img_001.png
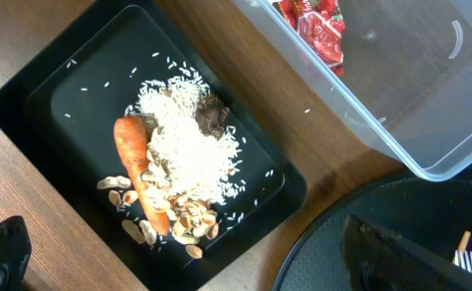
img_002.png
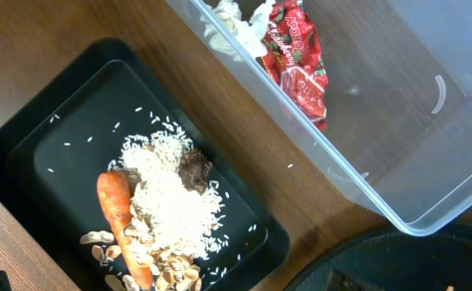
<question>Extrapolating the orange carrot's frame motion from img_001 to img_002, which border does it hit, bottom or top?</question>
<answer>Bottom</answer>
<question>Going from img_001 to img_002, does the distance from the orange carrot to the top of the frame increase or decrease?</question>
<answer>Increase</answer>
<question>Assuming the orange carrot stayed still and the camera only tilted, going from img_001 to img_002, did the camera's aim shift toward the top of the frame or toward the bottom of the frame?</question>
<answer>Toward the top of the frame</answer>
